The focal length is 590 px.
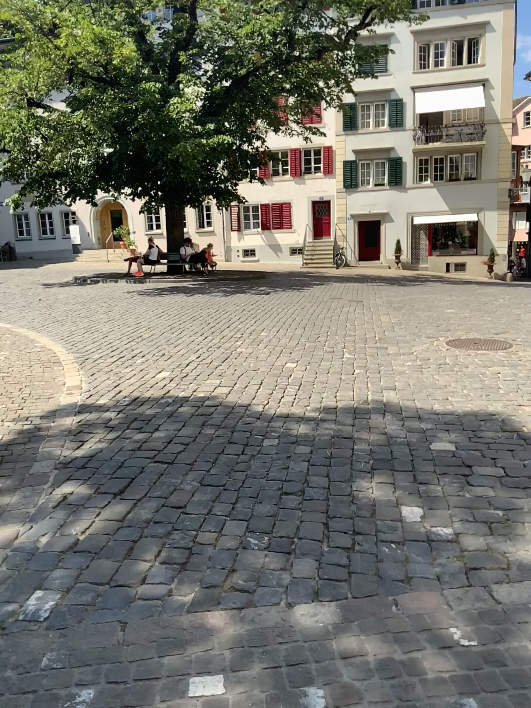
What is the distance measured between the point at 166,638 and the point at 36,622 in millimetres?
555

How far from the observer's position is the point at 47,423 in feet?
15.7

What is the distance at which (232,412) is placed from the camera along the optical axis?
4.89 m

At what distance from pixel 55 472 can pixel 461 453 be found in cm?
267

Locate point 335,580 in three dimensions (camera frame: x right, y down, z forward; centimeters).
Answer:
(30, 99, 256)

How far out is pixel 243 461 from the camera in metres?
3.87

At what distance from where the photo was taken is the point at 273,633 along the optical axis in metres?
2.21

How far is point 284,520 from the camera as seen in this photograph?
10.2 ft

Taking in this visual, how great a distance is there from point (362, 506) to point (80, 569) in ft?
4.89

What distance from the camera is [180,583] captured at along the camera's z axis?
256cm

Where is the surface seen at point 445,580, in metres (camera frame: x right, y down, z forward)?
(0.77, 0.98, 2.54)

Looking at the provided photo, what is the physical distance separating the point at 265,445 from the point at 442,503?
135cm

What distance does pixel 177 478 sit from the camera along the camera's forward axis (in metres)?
3.63

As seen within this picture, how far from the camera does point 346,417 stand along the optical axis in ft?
15.4

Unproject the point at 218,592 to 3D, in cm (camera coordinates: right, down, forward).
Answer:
(-20, 101, 249)

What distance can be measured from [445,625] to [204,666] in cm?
91

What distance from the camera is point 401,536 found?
2.91 metres
